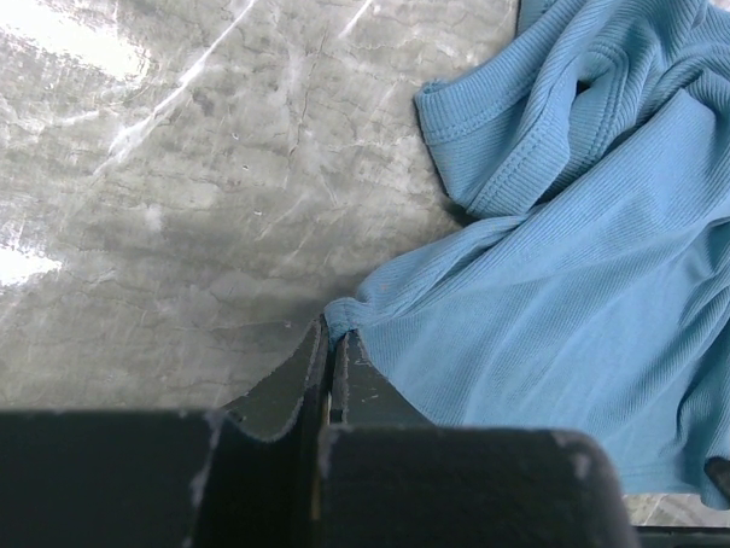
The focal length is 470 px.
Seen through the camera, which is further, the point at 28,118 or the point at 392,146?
the point at 392,146

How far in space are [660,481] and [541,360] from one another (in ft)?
0.53

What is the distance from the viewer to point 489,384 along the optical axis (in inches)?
9.34

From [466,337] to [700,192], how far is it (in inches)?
4.56

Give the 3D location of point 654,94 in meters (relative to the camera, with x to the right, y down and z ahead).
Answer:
(0.125, -0.077, 0.204)

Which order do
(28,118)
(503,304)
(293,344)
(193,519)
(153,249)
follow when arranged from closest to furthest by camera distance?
(193,519) < (28,118) < (153,249) < (293,344) < (503,304)

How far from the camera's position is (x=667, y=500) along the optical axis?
352mm

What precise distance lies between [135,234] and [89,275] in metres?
0.02

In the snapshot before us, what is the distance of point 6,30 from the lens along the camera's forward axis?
0.12m

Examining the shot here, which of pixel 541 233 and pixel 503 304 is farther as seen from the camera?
pixel 503 304

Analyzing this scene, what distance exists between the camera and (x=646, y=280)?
28.0 cm

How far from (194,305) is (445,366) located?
11.9 cm

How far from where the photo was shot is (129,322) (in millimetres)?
152

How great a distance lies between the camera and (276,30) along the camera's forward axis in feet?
0.51

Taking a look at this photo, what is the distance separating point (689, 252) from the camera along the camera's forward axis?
0.29 metres

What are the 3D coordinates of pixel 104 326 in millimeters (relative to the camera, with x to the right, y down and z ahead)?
(-84, 17, 149)

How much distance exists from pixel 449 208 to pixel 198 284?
10.8cm

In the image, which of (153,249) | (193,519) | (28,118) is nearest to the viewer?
(193,519)

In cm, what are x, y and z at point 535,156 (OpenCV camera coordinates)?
(6.5, -4.5, 18.1)

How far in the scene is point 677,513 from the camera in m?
0.36

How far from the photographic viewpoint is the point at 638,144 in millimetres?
188

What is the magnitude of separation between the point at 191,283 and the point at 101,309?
0.03 meters
